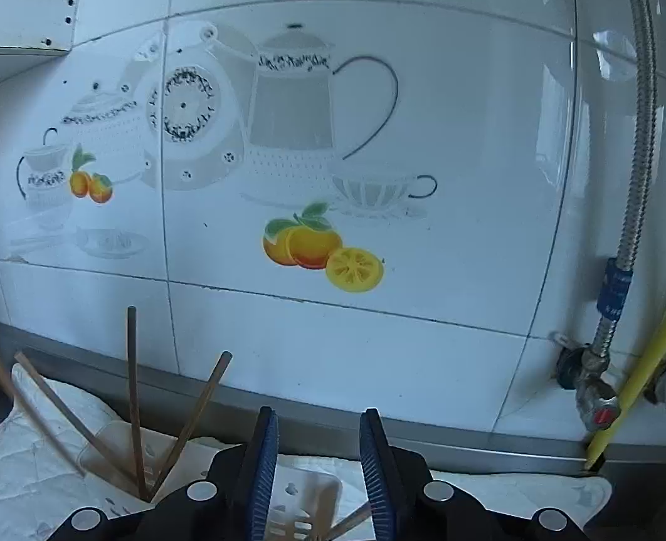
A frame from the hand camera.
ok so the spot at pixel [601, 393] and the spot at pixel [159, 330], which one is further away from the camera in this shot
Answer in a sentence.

I'd go with the spot at pixel [159, 330].

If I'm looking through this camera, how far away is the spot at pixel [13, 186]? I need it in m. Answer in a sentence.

The depth is 0.350 metres.

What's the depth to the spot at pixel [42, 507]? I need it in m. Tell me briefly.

Somewhere near 0.277 metres.

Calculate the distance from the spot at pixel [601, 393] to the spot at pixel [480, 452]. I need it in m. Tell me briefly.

0.135 metres

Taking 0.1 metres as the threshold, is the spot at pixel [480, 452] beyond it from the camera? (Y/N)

Y

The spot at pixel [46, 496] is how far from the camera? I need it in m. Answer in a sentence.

The spot at pixel [46, 496] sits about 0.294 metres away.

